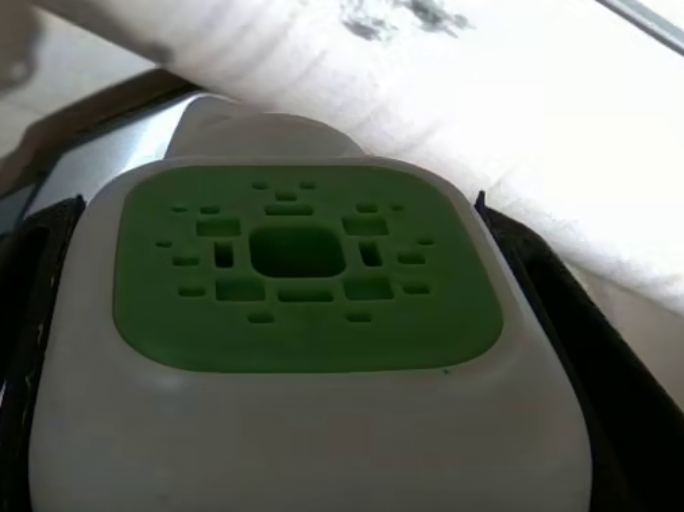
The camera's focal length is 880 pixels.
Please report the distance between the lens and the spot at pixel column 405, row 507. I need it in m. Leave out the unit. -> 0.070
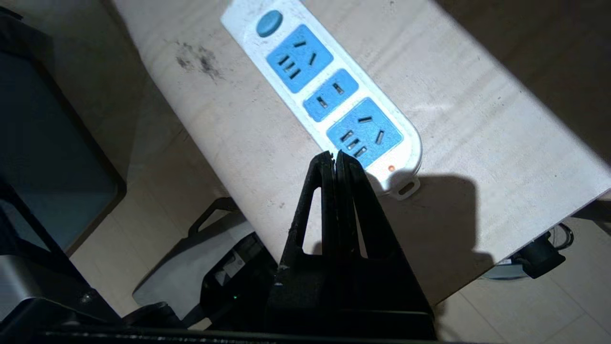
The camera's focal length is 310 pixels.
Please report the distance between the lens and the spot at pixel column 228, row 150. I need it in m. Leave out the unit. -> 0.236
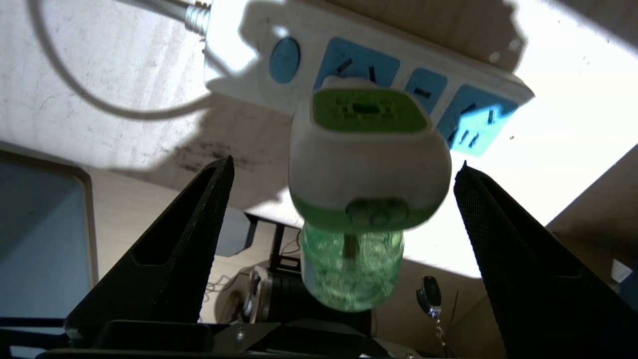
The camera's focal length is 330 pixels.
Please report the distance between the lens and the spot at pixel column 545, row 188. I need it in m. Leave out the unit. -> 0.226
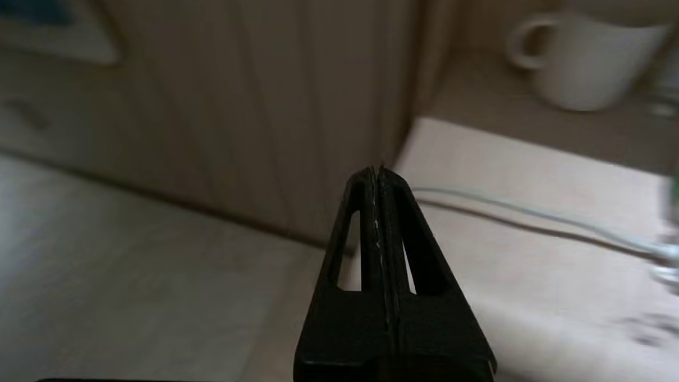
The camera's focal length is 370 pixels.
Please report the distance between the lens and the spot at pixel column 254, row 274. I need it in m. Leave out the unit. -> 1.088
